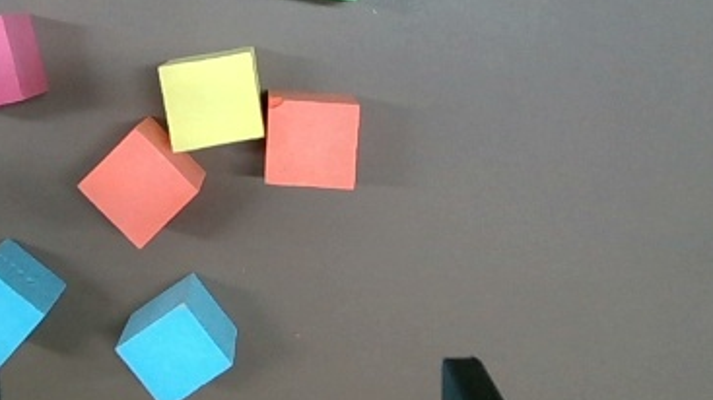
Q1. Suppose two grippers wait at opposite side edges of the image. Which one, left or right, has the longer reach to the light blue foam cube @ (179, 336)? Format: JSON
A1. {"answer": "right"}

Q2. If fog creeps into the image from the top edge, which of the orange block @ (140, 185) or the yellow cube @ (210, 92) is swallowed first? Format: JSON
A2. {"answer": "the yellow cube"}

